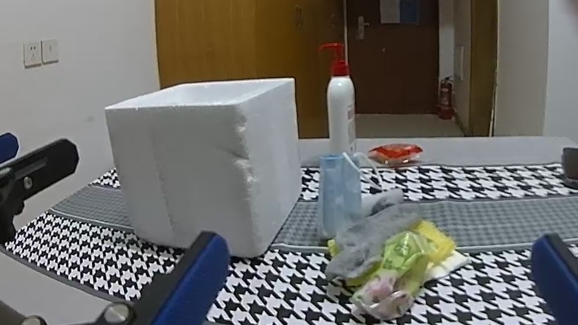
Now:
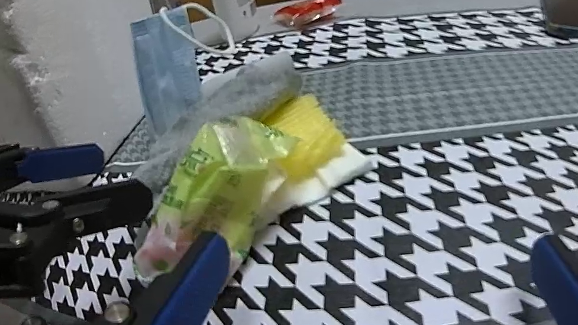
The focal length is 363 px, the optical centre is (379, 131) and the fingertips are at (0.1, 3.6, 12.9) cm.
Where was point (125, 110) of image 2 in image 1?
[282, 209]
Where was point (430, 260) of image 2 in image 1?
[504, 302]
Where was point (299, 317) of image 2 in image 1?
out of view
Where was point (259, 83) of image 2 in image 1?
[405, 211]
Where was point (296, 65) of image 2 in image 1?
[403, 197]
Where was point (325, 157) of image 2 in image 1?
[445, 256]
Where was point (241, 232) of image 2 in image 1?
[415, 287]
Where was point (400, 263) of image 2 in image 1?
[490, 303]
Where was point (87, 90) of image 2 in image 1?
[269, 191]
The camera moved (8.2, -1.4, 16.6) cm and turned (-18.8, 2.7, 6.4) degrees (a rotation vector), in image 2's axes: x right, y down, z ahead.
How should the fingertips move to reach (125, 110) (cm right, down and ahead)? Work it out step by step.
Match in image 1: (282, 209)
Lens distortion: too large to triangulate
Estimated depth ≈ 24.9 cm
Right of the camera ≈ -21.2 cm
Down from the camera ≈ -1.7 cm
Offset = (right, down, depth) - fingertips = (-21.2, -1.7, 24.9) - (0.1, 3.6, 12.9) = (-21.3, -5.3, 12.0) cm
Would the fingertips close on that exact spot? no
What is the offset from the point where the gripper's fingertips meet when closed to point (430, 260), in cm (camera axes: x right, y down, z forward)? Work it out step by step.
Match in image 1: (504, 302)
Lens distortion: too large to triangulate
Estimated depth ≈ 14.0 cm
Right of the camera ≈ 2.1 cm
Down from the camera ≈ 5.3 cm
Offset = (right, down, depth) - fingertips = (2.1, 5.3, 14.0) - (0.1, 3.6, 12.9) = (2.0, 1.7, 1.1) cm
Would the fingertips close on that exact spot? no
